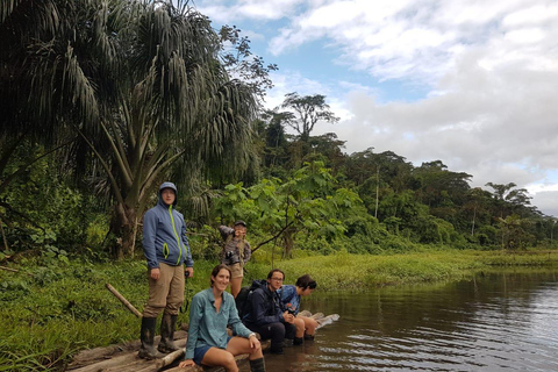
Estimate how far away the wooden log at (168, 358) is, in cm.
458.2
